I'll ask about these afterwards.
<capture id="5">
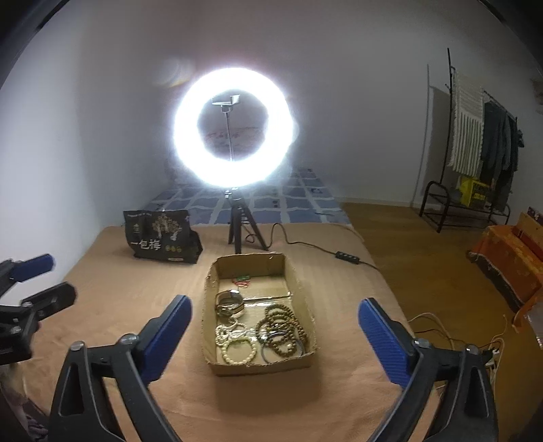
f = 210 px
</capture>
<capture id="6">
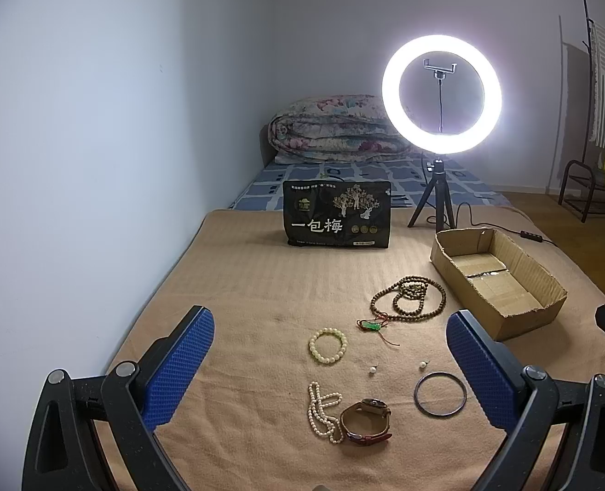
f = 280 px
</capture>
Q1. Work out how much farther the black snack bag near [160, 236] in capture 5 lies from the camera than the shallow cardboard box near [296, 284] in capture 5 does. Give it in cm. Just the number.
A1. 11.2

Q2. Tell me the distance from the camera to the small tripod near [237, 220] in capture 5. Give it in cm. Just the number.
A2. 51.2

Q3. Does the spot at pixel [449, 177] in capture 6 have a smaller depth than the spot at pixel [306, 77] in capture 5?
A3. Yep

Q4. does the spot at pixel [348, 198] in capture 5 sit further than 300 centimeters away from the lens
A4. Nope

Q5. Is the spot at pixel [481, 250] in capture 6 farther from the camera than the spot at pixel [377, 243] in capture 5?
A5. Nope

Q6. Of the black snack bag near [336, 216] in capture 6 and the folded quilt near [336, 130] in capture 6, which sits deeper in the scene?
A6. folded quilt

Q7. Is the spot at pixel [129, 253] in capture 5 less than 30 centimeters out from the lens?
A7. Nope

